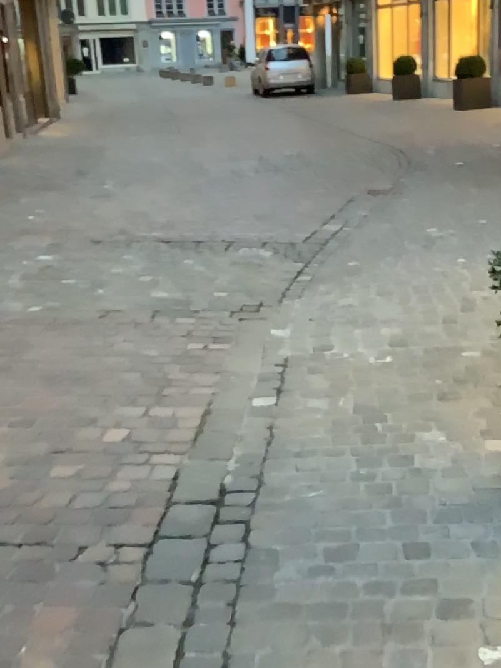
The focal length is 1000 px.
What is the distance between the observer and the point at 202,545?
2.78 metres

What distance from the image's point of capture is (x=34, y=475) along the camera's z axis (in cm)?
327

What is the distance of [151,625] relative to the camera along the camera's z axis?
2402 millimetres

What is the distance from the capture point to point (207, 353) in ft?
14.7

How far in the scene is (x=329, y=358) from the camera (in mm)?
4304

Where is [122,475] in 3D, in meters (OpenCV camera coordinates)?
(-0.41, 0.46, 3.25)

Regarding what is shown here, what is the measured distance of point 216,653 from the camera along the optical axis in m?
2.27

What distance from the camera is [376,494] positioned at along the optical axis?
3001 mm

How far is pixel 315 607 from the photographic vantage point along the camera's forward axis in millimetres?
2420

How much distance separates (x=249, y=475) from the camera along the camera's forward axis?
10.6 ft
